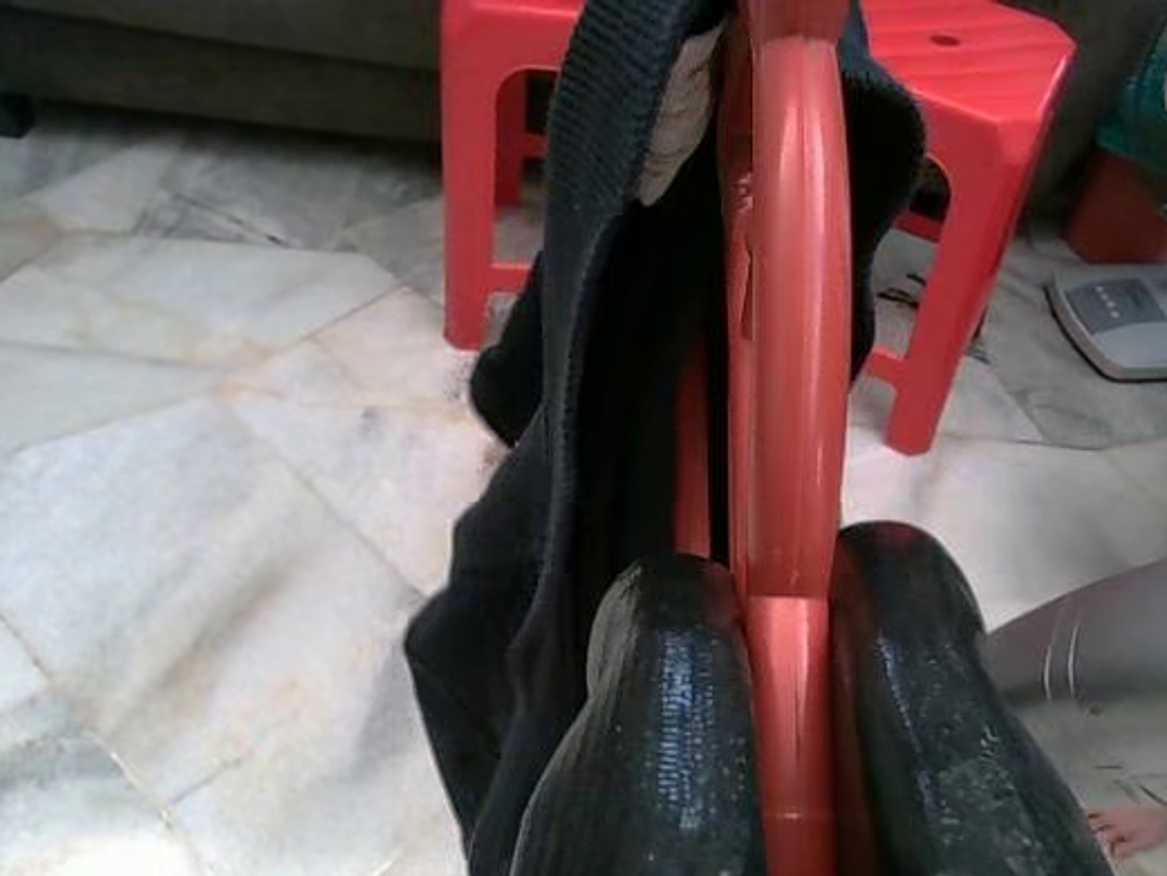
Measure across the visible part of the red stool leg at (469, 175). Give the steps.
Physical span ≈ 34.1 cm
Edge pixels: (469, 70), (469, 348)
Apparent span = 348 - 70 = 278 px
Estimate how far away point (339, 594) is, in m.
0.958
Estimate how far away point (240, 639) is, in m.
0.915
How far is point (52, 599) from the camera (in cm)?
91.9
